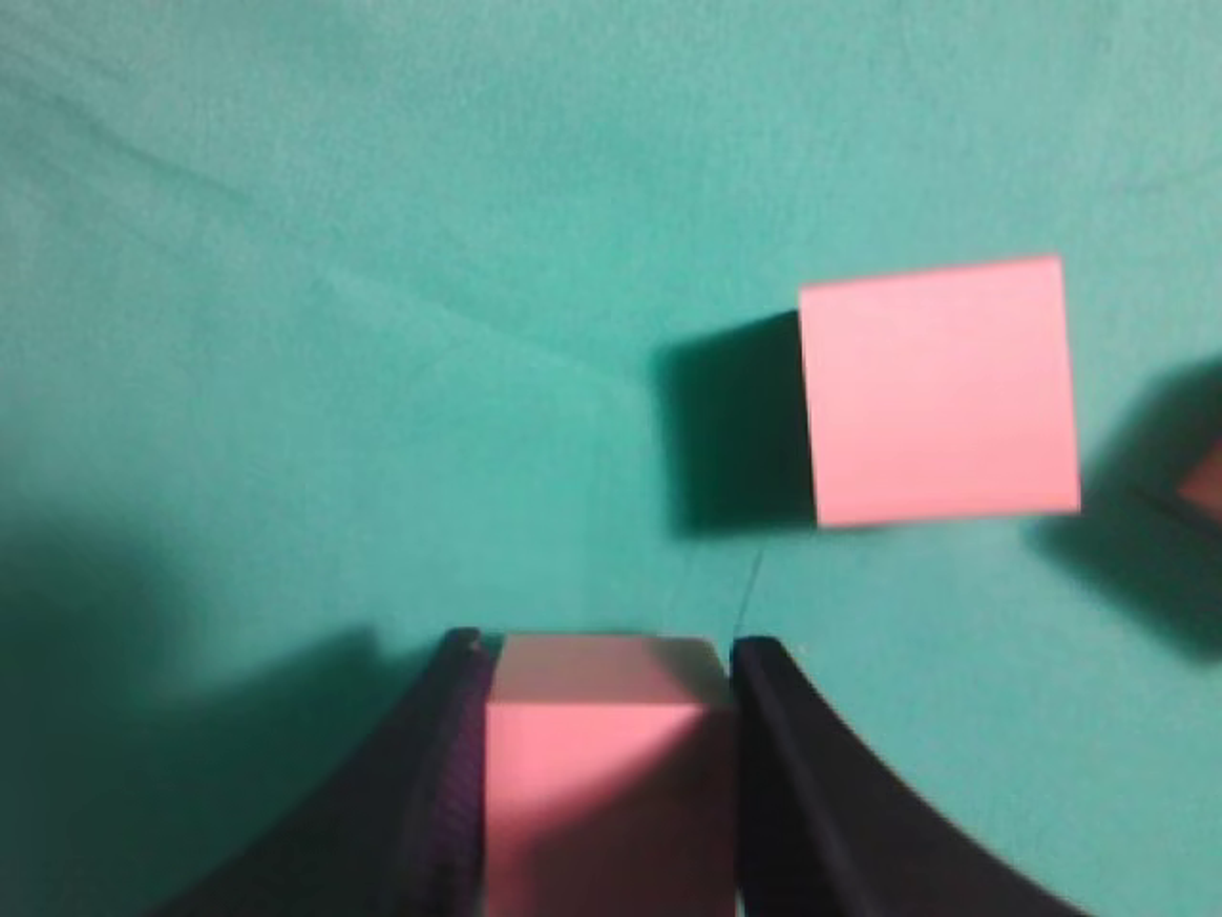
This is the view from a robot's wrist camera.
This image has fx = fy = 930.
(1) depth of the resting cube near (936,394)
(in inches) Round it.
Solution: 4 inches.
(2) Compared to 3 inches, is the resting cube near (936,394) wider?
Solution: No.
